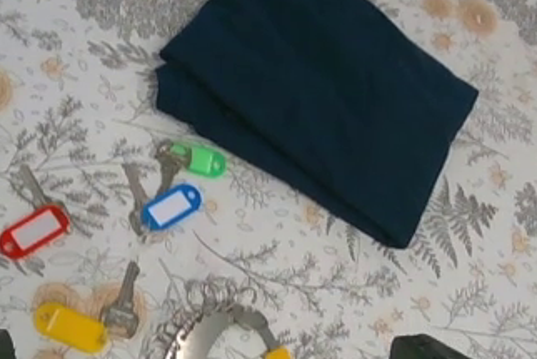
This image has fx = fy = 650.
| the yellow-tagged key at pixel (70, 326) left/right from fingers | 8.7 centimetres to the left |
| the yellow-tagged key at pixel (70, 326) depth along approach from fingertips | 15.3 centimetres |
